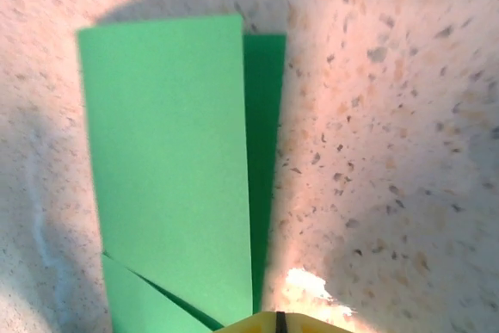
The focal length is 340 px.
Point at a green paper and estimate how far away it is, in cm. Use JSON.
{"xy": [163, 80], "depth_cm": 11.0}
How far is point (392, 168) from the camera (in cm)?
8.4
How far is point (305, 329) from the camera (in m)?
0.078
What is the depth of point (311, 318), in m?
0.083
